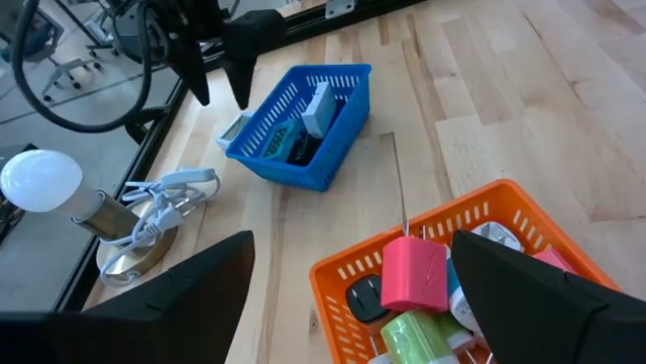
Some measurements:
the pink plug-like block at [414, 269] physical width: 0.037 metres
camera-to-pink plug-like block at [414, 269] distance: 0.187 metres
